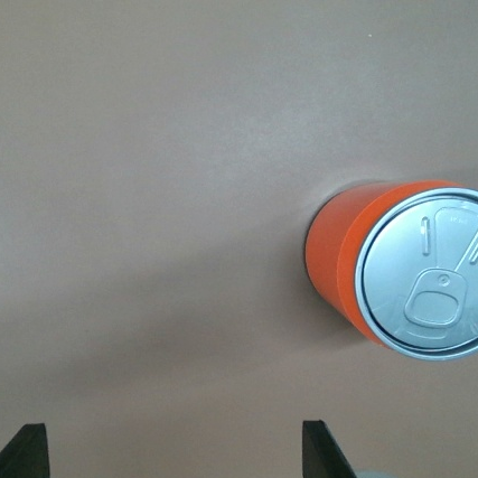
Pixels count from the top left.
To line the gripper up with the grey pull-tab lid, it needs to move twenty-four centimetres right.
The axial distance from the jaws to the grey pull-tab lid is twenty-five centimetres.
In the tool frame, the up-or-down offset from the tool line to the grey pull-tab lid is three centimetres up.
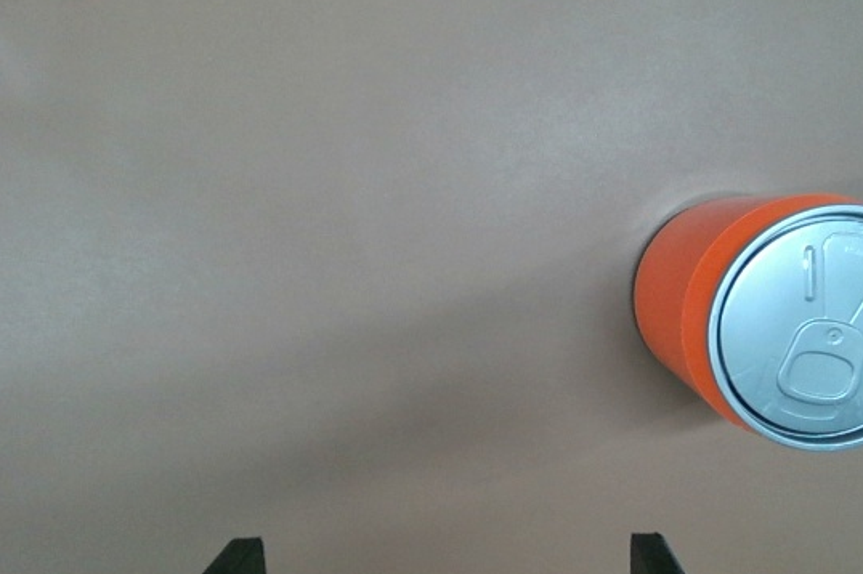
To line the gripper up with the grey pull-tab lid, it needs to move twenty-four centimetres right.
The axial distance from the jaws to the grey pull-tab lid is twenty-five centimetres.
In the tool frame, the up-or-down offset from the tool line to the grey pull-tab lid is two centimetres up.
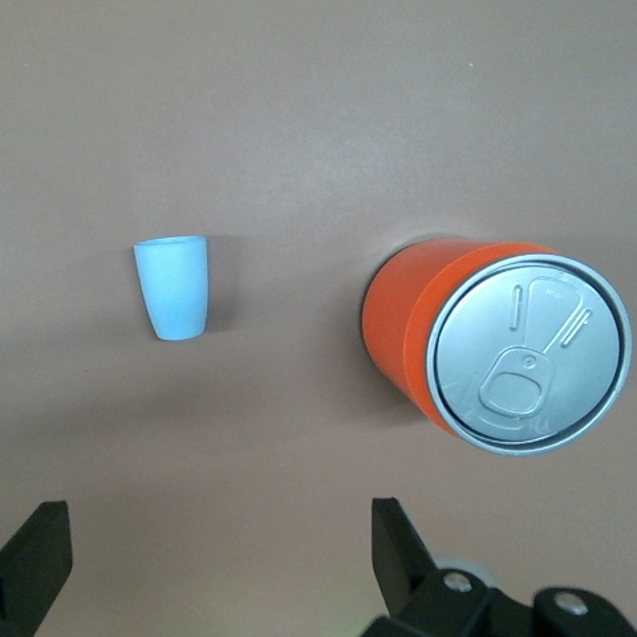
To line the gripper up with the grey pull-tab lid, it needs to move twenty-three centimetres right.
The axial distance from the jaws to the light-blue cup is thirty-six centimetres.
In the tool frame, the up-or-down offset from the tool line to the light-blue cup is eight centimetres up.
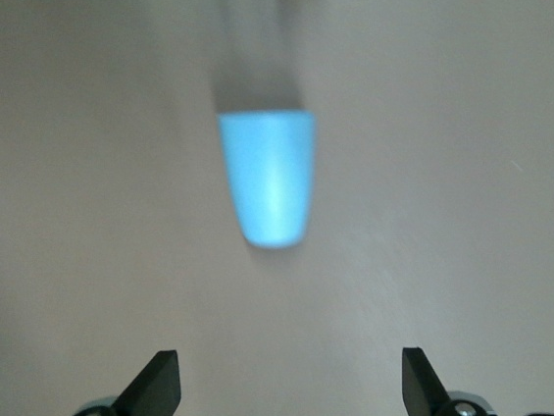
The axial distance from the jaws to the light-blue cup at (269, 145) is fourteen centimetres.
In the tool frame, the up-or-down offset from the tool line to the light-blue cup is ten centimetres up.
